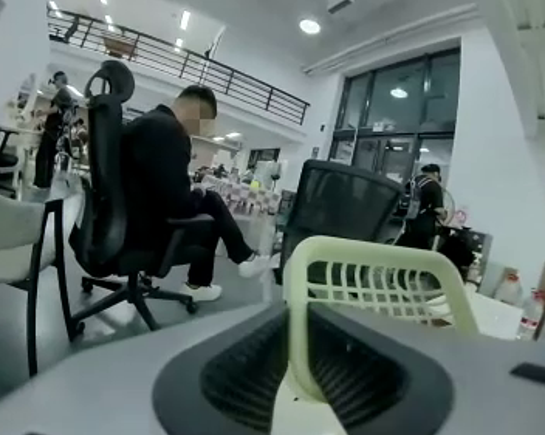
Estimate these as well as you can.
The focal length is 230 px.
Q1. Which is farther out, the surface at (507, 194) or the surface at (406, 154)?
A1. surface at (406, 154)

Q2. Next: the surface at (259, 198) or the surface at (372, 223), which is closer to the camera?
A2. surface at (372, 223)

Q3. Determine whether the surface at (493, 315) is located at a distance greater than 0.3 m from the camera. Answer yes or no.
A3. Yes.

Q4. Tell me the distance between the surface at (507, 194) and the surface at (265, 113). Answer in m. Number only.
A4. 5.75

